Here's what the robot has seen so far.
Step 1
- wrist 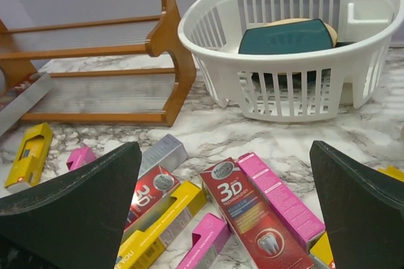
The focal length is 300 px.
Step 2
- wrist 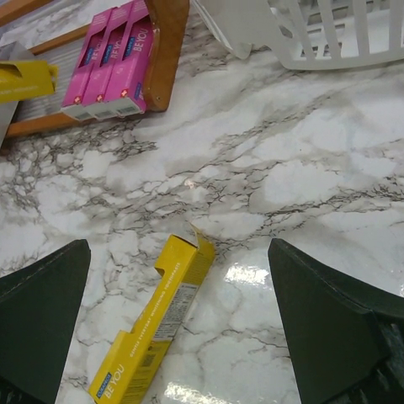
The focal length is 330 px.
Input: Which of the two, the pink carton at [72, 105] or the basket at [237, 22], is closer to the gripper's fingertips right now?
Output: basket
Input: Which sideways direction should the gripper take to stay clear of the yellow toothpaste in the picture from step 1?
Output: right
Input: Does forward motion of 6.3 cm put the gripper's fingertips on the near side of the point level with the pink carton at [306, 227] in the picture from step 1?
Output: Nope
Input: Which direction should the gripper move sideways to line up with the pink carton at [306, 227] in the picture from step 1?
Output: right
